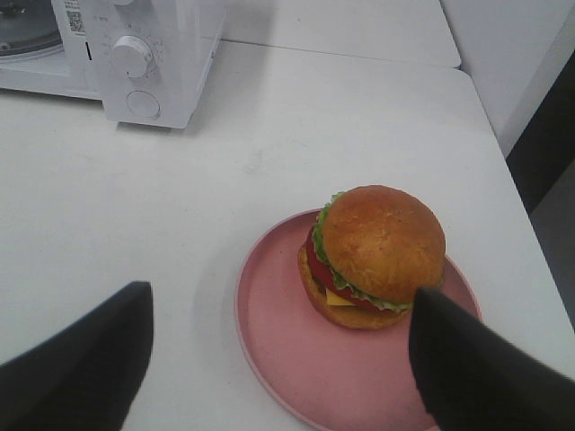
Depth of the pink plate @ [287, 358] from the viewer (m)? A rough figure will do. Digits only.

0.34

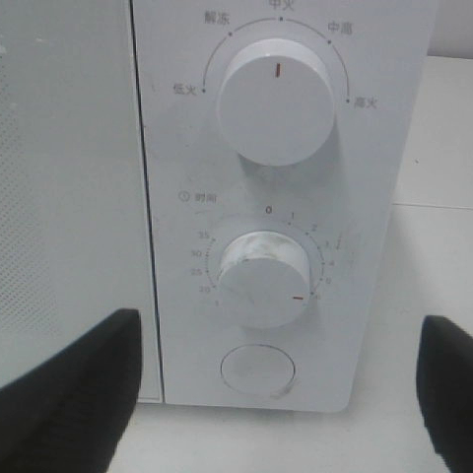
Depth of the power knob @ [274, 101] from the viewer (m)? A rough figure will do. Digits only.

0.15

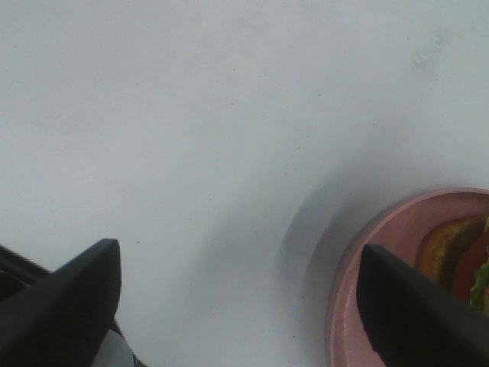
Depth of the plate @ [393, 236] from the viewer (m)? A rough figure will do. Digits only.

0.26

